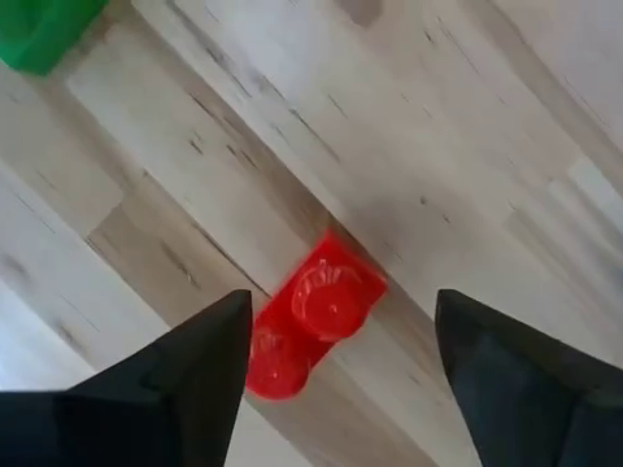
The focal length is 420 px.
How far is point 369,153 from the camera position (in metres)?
0.168

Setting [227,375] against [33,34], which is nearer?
[227,375]

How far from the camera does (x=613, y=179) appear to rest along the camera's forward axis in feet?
0.534

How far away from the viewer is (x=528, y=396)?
2.71 inches

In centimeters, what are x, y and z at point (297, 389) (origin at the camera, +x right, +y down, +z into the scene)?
(-0.5, 5.6, 14.9)

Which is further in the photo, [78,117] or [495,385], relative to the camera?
[78,117]

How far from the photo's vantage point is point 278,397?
149mm

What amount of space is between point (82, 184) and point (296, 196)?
9.3 centimetres

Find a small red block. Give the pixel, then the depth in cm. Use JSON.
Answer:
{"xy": [310, 315], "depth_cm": 14.0}

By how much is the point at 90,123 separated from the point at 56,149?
0.019 meters

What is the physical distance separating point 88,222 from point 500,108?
0.579 ft

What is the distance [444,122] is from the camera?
0.164 m

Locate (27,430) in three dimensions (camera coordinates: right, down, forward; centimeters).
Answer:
(-2.4, 1.6, 3.5)

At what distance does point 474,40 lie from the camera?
0.158 m

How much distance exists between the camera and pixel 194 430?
0.066m

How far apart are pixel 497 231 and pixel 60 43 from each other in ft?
0.620

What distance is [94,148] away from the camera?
17.6 cm

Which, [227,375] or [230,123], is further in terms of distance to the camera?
[230,123]
